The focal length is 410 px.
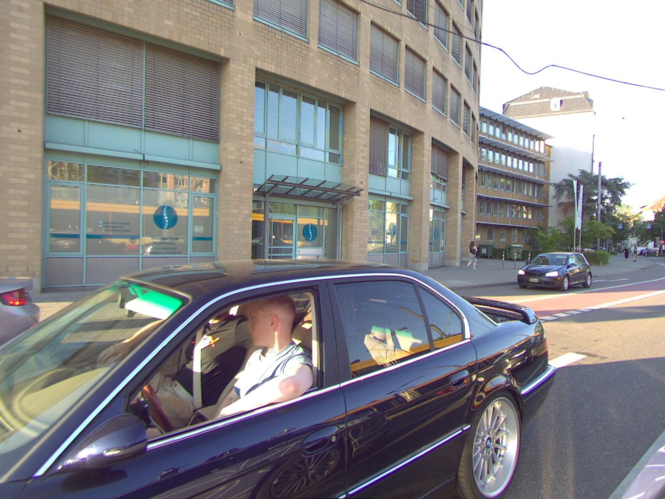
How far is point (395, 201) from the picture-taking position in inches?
784

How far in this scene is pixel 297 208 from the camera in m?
15.5

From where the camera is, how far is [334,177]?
16.7 meters

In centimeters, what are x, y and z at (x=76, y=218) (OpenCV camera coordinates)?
(-689, -82, 1125)

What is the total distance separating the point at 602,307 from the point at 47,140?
48.7 ft

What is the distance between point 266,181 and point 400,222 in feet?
29.5

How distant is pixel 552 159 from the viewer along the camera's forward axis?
60.6 metres

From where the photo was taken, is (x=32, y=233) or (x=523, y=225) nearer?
(x=32, y=233)

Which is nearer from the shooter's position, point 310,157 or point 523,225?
point 310,157

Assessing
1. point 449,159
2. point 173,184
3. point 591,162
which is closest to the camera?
point 173,184

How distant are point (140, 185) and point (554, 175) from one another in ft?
201

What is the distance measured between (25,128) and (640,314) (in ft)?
49.2

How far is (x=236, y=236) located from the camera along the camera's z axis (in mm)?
13094

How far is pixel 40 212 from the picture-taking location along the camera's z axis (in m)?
10.2

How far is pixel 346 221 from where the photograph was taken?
663 inches

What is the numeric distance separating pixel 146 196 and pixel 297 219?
5.32 m

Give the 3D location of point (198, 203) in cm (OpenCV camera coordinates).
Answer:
(-424, -140, 1313)

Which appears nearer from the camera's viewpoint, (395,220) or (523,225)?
(395,220)

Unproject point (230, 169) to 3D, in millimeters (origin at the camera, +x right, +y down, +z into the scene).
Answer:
(-3178, -2389, 12874)

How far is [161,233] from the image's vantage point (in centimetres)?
1245

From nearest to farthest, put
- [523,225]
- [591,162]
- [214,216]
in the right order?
[214,216], [523,225], [591,162]

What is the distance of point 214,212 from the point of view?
13.4 meters

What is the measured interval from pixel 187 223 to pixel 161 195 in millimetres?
1083
